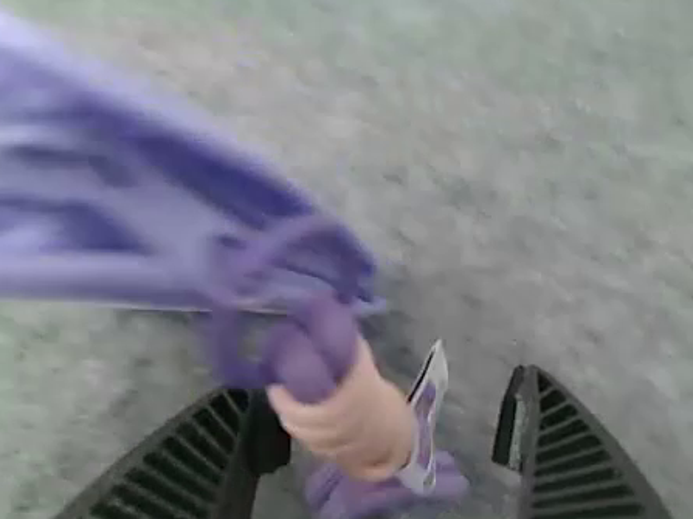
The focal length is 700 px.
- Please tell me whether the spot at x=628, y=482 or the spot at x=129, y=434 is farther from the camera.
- The spot at x=129, y=434.
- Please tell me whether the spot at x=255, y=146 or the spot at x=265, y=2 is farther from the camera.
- The spot at x=265, y=2.
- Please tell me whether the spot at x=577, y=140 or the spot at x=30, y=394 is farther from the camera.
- The spot at x=577, y=140.
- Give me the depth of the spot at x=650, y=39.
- 0.328 m.
